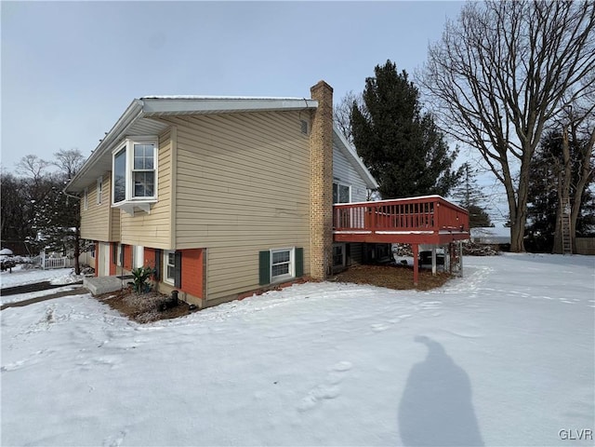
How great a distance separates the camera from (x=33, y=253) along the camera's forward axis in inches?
1136

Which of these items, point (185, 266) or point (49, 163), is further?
point (49, 163)

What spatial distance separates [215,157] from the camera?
720cm

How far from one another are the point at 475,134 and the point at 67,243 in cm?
3215

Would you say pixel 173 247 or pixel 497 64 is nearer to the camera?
pixel 173 247

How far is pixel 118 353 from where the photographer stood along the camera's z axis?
4316 mm

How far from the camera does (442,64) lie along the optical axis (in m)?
22.2

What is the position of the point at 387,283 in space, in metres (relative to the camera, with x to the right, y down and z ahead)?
(2.88, 1.93, 8.81)

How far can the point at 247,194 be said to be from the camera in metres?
7.96

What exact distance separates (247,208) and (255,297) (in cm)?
253

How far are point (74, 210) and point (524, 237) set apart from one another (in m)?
35.5

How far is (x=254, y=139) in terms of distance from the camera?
820 centimetres

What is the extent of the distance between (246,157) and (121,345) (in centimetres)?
537

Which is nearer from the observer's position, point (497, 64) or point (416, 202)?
point (416, 202)

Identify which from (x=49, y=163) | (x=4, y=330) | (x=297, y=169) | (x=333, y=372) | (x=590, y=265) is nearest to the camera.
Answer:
(x=333, y=372)

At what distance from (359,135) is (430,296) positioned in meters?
15.4

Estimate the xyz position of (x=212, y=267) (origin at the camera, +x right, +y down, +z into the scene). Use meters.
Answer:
(-2.18, 1.13, 7.02)

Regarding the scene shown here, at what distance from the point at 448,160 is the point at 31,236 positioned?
134ft

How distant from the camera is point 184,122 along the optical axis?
21.5 feet

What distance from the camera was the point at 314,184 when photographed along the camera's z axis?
10195mm

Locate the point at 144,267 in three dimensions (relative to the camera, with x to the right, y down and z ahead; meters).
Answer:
(-5.02, 1.45, 9.01)

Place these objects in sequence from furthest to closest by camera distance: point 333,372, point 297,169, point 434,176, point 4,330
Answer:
point 434,176 > point 297,169 > point 4,330 > point 333,372

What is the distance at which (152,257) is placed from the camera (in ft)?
31.2
